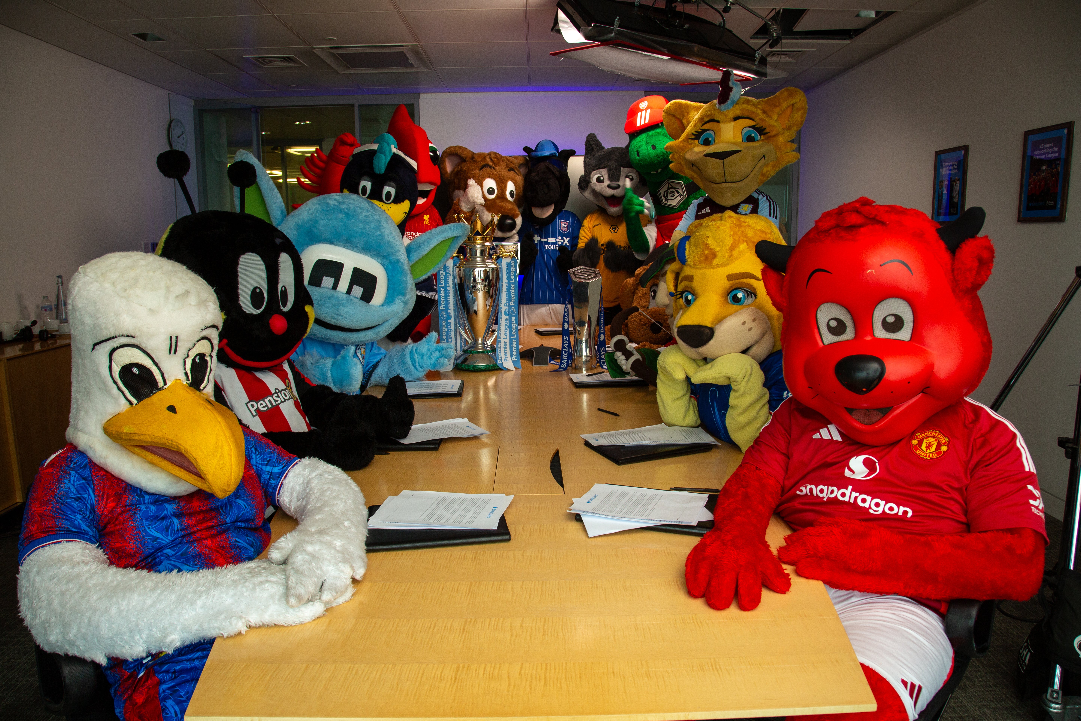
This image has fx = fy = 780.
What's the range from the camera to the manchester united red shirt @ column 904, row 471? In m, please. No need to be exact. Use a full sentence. In camera coordinates, the manchester united red shirt @ column 904, row 471 has a depth of 2.0 metres.
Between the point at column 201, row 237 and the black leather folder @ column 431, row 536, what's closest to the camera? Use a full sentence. Between the black leather folder @ column 431, row 536 and the point at column 201, row 237, the nearer to the camera turns out to be the black leather folder @ column 431, row 536.
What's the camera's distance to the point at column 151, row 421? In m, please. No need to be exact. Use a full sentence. The depth of the point at column 151, row 421 is 1.6 metres.
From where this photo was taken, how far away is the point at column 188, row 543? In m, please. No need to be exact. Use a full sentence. The z-distance from the camera to the point at column 188, row 543 is 1.8 metres.
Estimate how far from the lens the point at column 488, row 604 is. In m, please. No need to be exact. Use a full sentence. Looking through the camera, the point at column 488, row 604 is about 1.6 metres away.
